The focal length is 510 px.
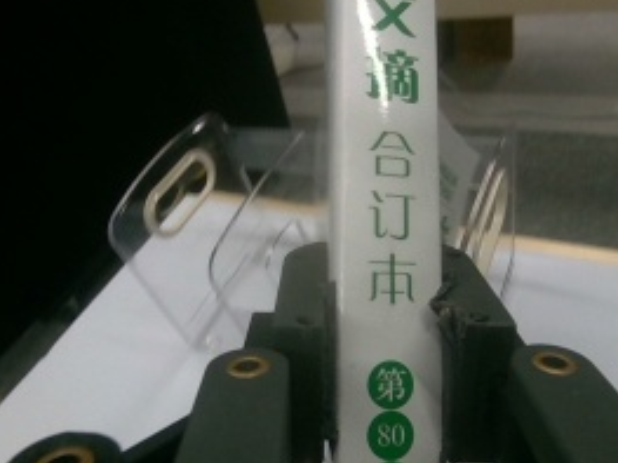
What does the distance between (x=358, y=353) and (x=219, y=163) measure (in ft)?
1.215

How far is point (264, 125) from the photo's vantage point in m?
1.631

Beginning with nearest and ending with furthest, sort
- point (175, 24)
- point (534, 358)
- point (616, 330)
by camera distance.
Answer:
point (534, 358)
point (616, 330)
point (175, 24)

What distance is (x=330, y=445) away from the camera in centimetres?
8.3

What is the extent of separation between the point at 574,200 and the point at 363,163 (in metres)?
1.391

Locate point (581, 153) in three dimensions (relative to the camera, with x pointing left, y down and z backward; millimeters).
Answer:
(-769, -219, -1418)

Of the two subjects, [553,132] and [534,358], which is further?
[553,132]

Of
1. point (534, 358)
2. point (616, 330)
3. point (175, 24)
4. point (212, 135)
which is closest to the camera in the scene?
point (534, 358)

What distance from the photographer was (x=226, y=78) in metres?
1.515

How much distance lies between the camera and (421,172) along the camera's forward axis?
0.089 metres

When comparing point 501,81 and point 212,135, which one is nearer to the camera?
point 212,135

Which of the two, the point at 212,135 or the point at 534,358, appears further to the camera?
the point at 212,135

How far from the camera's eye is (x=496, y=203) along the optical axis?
0.300 m

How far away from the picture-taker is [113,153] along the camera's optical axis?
1.473 m

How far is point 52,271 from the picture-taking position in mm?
1398

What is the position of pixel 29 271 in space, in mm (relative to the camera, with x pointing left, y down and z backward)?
(724, 104, -1341)

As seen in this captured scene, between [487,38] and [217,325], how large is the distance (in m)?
1.744

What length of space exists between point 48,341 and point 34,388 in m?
1.087

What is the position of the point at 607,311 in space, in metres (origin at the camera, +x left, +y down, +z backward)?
(-0.214, 0.057, -0.356)

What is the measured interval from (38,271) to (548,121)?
5.027 feet

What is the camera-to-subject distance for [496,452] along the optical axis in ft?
0.254

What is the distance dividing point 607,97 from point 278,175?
153.2cm

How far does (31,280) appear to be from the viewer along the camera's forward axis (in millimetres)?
1351
